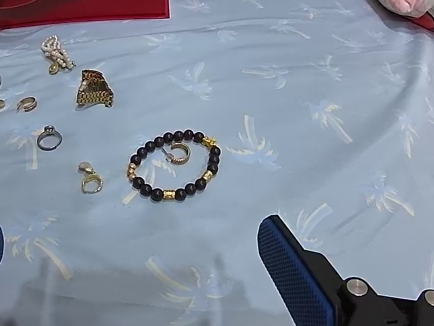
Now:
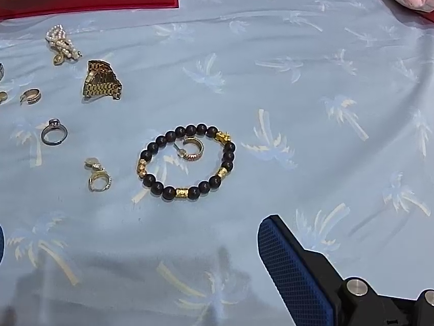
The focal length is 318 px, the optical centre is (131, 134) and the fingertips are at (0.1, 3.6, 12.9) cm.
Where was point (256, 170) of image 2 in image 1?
[241, 172]
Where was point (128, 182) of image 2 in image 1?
[118, 185]
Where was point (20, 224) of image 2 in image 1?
[16, 223]
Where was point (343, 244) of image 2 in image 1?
[326, 241]
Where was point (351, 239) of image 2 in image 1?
[334, 237]
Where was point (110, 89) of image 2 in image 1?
[102, 97]
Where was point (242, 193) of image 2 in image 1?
[227, 194]
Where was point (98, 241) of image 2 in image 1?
[90, 238]
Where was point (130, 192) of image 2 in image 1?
[120, 193]
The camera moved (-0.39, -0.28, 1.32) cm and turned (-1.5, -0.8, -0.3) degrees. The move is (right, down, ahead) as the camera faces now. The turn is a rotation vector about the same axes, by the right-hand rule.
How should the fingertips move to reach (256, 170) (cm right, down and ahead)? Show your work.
Same point in image 1: (241, 172)
Lens distortion: too large to triangulate
Depth by eye ≈ 20.4 cm
Right of the camera ≈ 8.5 cm
Down from the camera ≈ 2.4 cm
Offset = (right, down, depth) - fingertips = (8.5, 2.4, 20.4) - (0.1, 3.6, 12.9) = (8.4, -1.2, 7.5) cm
If I closed now, would that point be between the fingertips? no
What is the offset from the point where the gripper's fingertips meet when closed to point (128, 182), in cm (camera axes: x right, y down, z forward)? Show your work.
Same point in image 1: (118, 185)
Lens distortion: small
Corrected for the turn = (118, 185) rotated by (1.5, 0.8, 0.3) degrees = (122, 176)
Disparity in x = 122 - 128 = -6 px, too small to triangulate
Depth by eye ≈ 20.6 cm
Right of the camera = (x - centre x) * depth / focal length = (128 - 131) * 20.6 / 318 = -0.2 cm
Down from the camera = (y - centre y) * depth / focal length = (182 - 134) * 20.6 / 318 = 3.1 cm
Offset = (right, down, depth) - fingertips = (-0.2, 3.1, 20.6) - (0.1, 3.6, 12.9) = (-0.3, -0.5, 7.7) cm
If I closed now, would that point be between the fingertips? no
